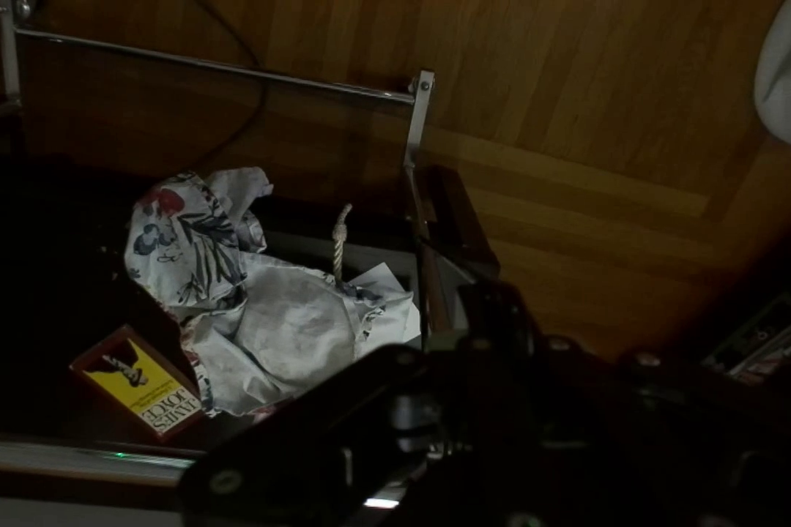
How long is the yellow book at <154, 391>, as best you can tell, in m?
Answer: 0.187
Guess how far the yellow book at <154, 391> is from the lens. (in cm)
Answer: 80.4
